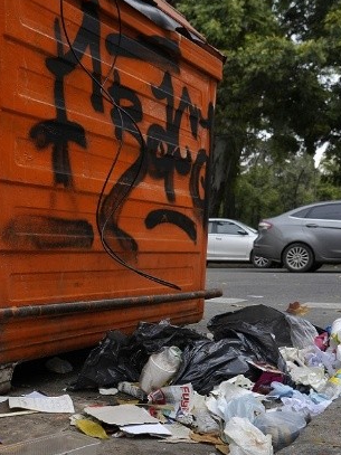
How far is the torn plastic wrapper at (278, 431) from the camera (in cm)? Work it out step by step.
Edge pixels: (271, 445), (310, 417)
Actual size ~ 19.5 cm
Size in the image = sqrt((310 - 271)**2 + (445 - 417)**2) = 48 px
Focal length ~ 660 px
Depth = focal length * actual size / size in the image = 660 * 19.5 / 48 = 268.1 cm
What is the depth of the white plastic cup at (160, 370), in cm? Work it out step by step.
Edge pixels: (175, 346), (145, 394)
Actual size ~ 28.7 cm
Size in the image = sqrt((175 - 145)**2 + (394 - 346)**2) = 57 px
Depth = focal length * actual size / size in the image = 660 * 28.7 / 57 = 332.3 cm
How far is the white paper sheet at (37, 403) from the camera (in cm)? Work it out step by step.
Edge pixels: (8, 403), (73, 404)
Actual size ~ 31.1 cm
Size in the image = sqrt((73 - 8)**2 + (404 - 403)**2) = 65 px
Depth = focal length * actual size / size in the image = 660 * 31.1 / 65 = 315.8 cm
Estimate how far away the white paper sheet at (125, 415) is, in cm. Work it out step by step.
Edge pixels: (83, 410), (158, 422)
Actual size ~ 34.1 cm
Size in the image = sqrt((158 - 83)**2 + (422 - 410)**2) = 76 px
Depth = focal length * actual size / size in the image = 660 * 34.1 / 76 = 296.1 cm
